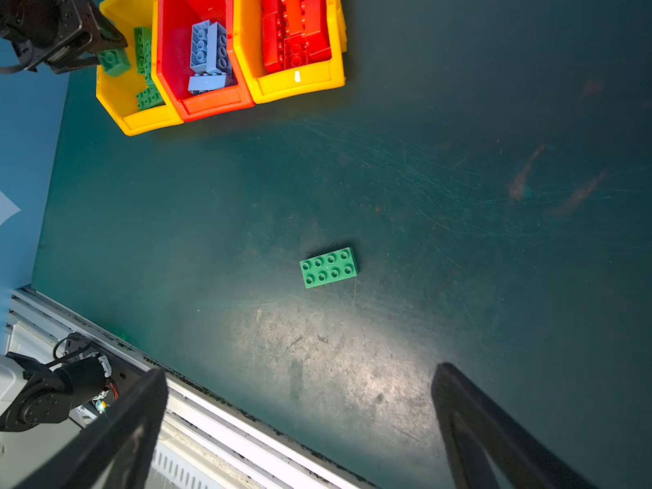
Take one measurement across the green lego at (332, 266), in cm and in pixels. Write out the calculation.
Physical size ≈ 6.3 cm
Edge pixels: (303, 275), (354, 260)
Size in the image = √((354 - 303)² + (275 - 260)²) = 53 px
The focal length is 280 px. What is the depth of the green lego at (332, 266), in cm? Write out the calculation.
Depth = focal length × physical size / size in the image = 280 × 6.3 / 53 = 33.3 cm
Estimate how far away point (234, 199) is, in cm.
39.8
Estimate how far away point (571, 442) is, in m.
0.248
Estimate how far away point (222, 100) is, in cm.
37.1
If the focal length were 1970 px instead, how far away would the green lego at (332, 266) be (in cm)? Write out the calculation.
Depth = focal length × physical size / size in the image = 1970 × 6.3 / 53 = 234.2 cm
